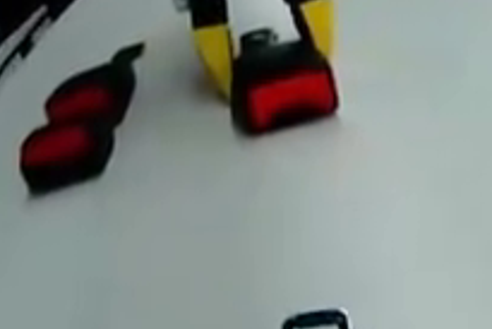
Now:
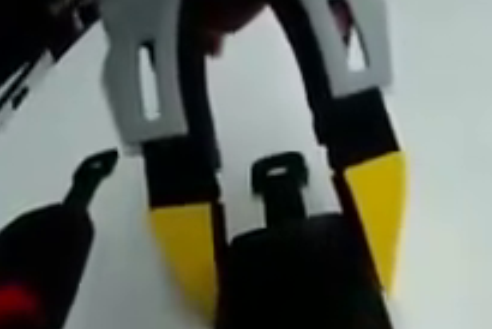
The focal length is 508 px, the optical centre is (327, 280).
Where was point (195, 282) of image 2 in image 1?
[220, 70]
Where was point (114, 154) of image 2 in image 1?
[139, 44]
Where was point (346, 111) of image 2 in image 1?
out of view
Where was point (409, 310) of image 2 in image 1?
[340, 90]
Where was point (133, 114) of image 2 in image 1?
out of view
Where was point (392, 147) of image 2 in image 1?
out of view
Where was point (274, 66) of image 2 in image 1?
out of view
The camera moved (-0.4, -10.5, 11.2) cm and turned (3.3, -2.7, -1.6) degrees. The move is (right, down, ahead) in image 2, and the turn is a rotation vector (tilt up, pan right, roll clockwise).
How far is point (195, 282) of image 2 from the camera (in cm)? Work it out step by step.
Match in image 1: (220, 70)
Lens distortion: too large to triangulate
Depth: about 16.5 cm
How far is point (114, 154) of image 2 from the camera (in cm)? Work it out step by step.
Match in image 1: (139, 44)
Lens distortion: too large to triangulate
Depth: about 29.7 cm
